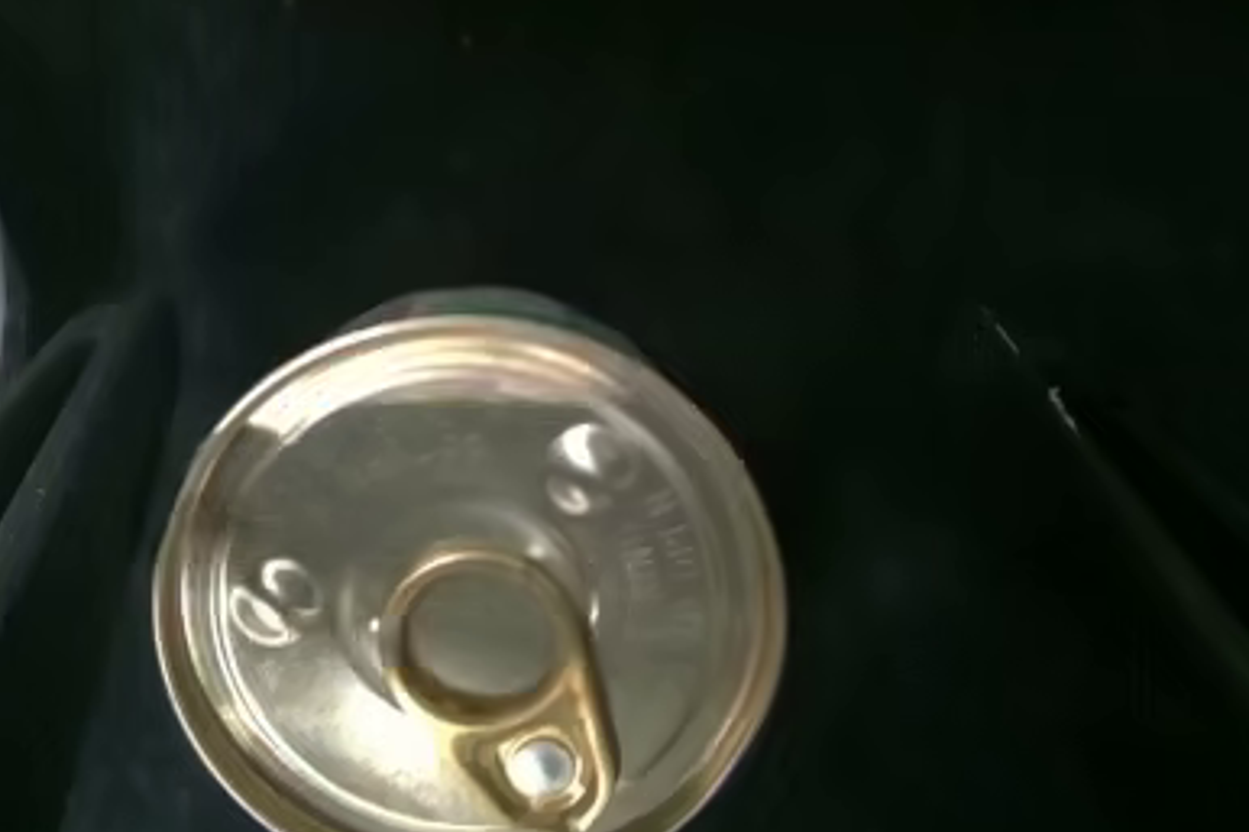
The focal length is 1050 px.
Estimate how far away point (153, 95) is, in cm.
13.0
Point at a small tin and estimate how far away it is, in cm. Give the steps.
Location: (474, 607)
Edge pixels: (254, 390), (684, 820)
Size in pixels = √((684 - 254)² + (820 - 390)²) = 608 px
Actual size ≈ 6.5 cm
Depth = focal length · actual size / size in pixels = 1050 · 6.5 / 608 = 11.2 cm
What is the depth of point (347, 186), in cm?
13.1
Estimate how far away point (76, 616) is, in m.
0.095
